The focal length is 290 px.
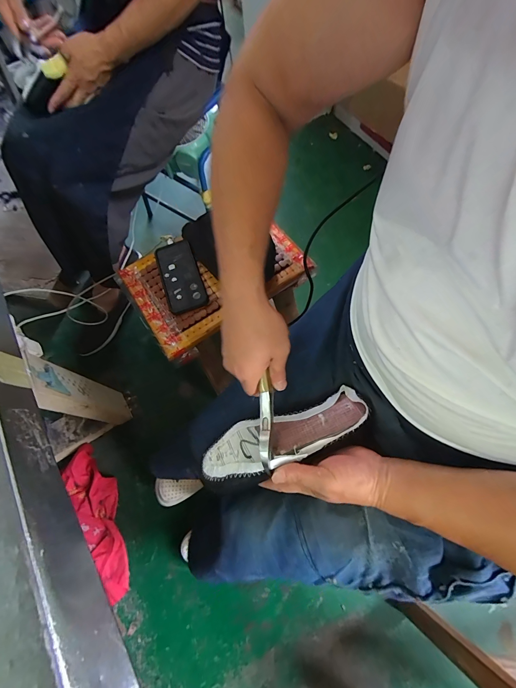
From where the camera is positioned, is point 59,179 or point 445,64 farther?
point 59,179

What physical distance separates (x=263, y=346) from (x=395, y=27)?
0.858ft

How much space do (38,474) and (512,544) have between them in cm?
43.7

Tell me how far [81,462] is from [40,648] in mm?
775

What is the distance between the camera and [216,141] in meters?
0.273

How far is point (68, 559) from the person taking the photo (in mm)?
260

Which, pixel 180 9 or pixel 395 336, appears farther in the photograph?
pixel 180 9

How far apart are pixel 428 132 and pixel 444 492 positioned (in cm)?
31.6

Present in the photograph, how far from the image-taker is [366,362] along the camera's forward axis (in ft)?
1.153

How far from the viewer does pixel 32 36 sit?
0.679 meters

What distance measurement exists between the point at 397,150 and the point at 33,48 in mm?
916

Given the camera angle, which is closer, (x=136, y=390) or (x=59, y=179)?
(x=59, y=179)

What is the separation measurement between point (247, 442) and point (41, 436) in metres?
0.229

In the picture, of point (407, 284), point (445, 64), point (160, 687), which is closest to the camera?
point (445, 64)

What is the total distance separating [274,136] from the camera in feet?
0.962

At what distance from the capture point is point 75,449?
0.912 metres

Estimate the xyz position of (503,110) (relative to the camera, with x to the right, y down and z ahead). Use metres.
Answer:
(0.133, -0.127, 0.159)

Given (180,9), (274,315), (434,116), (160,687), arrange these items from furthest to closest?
(160,687)
(180,9)
(274,315)
(434,116)

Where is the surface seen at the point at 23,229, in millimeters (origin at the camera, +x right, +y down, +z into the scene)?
(-985, -479, 1234)

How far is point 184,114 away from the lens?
2.519 ft

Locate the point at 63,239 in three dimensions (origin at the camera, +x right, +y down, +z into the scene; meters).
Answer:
(-0.593, -0.317, 0.895)

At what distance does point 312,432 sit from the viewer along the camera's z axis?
14.88 inches

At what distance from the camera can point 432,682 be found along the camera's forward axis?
729mm
